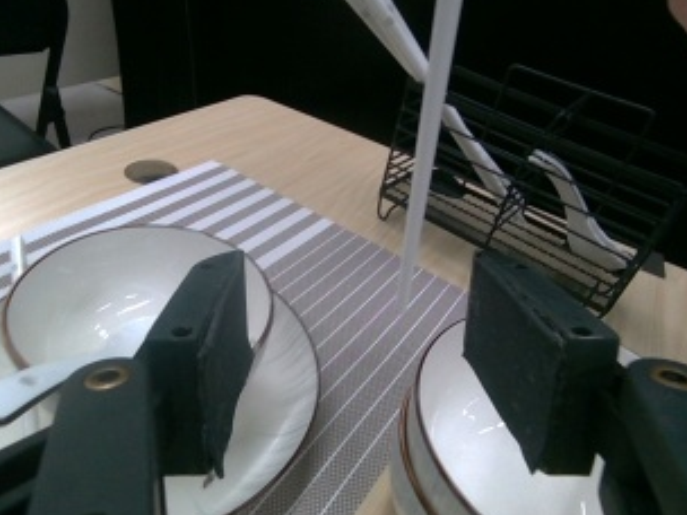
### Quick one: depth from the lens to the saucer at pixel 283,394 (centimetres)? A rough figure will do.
The camera is separated from the saucer at pixel 283,394 by 26 cm.

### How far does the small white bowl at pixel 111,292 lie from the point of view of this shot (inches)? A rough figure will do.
The estimated depth of the small white bowl at pixel 111,292 from the camera is 10 in.

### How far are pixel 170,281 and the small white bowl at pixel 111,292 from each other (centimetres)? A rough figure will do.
Straight-line distance, pixel 170,281 to the small white bowl at pixel 111,292: 3 cm.

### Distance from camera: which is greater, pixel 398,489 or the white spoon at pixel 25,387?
As for pixel 398,489 and the white spoon at pixel 25,387, the farther away is pixel 398,489.

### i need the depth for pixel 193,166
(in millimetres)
Pixel 193,166 has a depth from the camera of 471 mm.

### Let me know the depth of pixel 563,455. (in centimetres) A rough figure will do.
The z-distance from the camera to pixel 563,455 is 8 cm.

